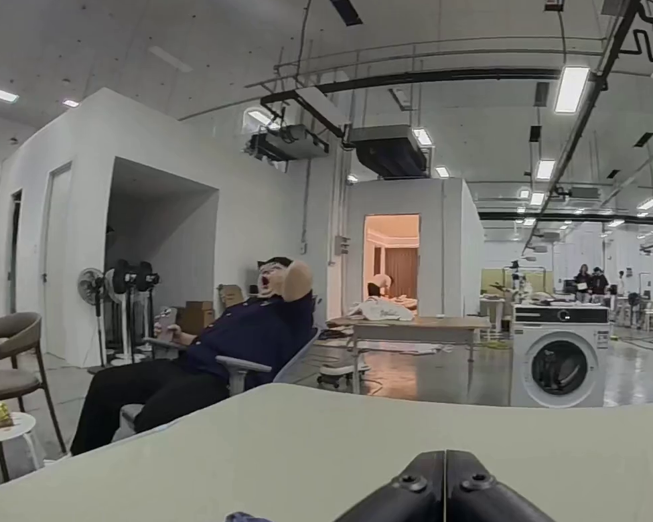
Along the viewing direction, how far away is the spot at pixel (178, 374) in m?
~1.46 meters
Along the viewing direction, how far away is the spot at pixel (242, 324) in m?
~1.73 meters
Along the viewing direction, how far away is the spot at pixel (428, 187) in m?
~7.27 meters
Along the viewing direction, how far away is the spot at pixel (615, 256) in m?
~6.56 meters
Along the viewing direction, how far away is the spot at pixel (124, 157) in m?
~4.39 meters
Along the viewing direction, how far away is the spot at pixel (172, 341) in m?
~1.77 meters
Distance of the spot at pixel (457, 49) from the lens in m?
~5.92 meters
